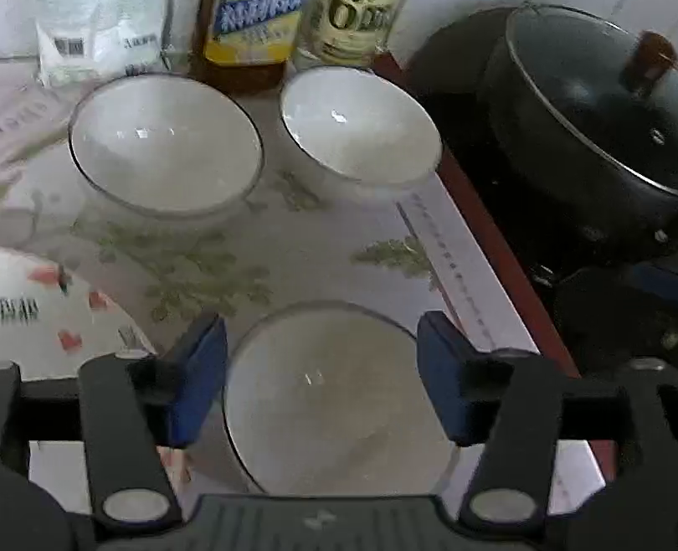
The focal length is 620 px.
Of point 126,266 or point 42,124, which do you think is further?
point 42,124

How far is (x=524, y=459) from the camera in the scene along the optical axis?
0.07 meters

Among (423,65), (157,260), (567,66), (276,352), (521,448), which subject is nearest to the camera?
(521,448)

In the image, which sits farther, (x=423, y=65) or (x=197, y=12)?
(x=423, y=65)

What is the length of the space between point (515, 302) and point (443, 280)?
5.9cm

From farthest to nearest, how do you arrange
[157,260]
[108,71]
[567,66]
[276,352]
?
[567,66]
[108,71]
[157,260]
[276,352]

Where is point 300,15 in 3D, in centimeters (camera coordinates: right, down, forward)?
(-2.9, -20.1, 45.8)

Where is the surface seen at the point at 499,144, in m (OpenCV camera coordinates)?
(0.133, -0.106, 0.499)

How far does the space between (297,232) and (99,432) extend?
35.8cm

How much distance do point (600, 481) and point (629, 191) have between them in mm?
210

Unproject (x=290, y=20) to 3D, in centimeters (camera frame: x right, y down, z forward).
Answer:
(-3.7, -19.4, 45.1)

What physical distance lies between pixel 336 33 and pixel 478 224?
19.3 centimetres

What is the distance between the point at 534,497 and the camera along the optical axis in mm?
66

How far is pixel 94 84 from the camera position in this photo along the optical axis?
445 millimetres

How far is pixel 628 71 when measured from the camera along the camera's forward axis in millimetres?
479

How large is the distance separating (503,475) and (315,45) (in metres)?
0.48

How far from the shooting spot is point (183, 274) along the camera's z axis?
384 millimetres

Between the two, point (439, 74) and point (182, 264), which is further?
point (439, 74)

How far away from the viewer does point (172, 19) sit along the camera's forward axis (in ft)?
1.52

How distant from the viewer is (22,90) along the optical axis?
16.76 inches

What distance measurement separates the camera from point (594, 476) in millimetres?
386

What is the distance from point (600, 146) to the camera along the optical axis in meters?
0.43

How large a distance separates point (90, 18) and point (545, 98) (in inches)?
13.45
